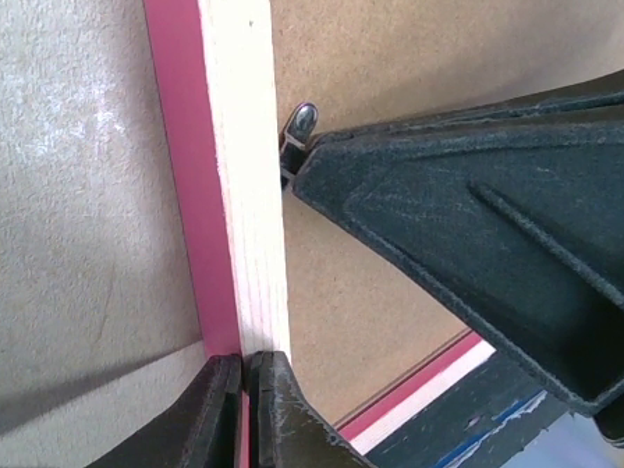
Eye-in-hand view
1. What's the camera's distance to the spot at (277, 22)?
0.128 meters
2. what is distance of the spot at (415, 114) to the camera
0.172 meters
3. I'd like the distance from the camera to the spot at (323, 176).
0.126 meters
4. distance camera the spot at (266, 458)
0.080 meters
5. Estimate the real-world distance between the spot at (277, 22) and the spot at (415, 114).
0.058 meters
6. What's the distance from my viewpoint to the spot at (236, 138)?
0.115 meters
7. Estimate the real-world distance between the spot at (236, 138) and the spot at (64, 329).
0.056 meters
